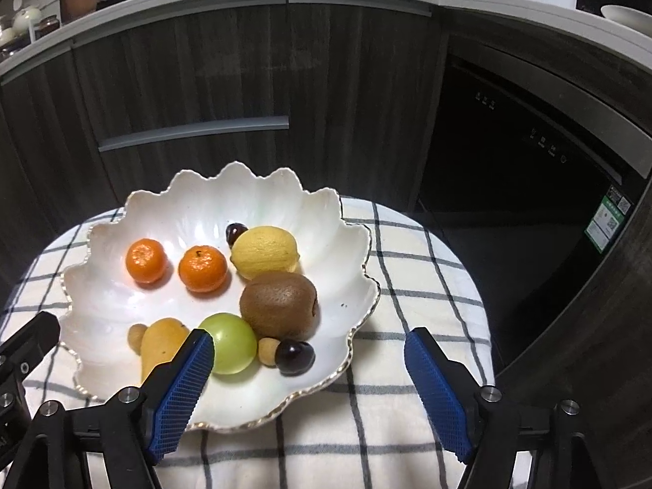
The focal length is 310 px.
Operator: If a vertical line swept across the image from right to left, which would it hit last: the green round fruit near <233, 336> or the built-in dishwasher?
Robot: the green round fruit
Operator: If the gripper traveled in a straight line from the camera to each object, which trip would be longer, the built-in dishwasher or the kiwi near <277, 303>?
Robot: the built-in dishwasher
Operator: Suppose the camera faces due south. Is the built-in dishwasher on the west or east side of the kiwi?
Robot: west
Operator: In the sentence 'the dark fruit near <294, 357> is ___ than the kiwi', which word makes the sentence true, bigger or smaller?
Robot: smaller
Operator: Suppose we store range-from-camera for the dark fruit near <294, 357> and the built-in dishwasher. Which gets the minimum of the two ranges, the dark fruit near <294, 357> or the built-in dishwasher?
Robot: the dark fruit
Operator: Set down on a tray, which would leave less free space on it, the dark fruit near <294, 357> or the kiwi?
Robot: the kiwi
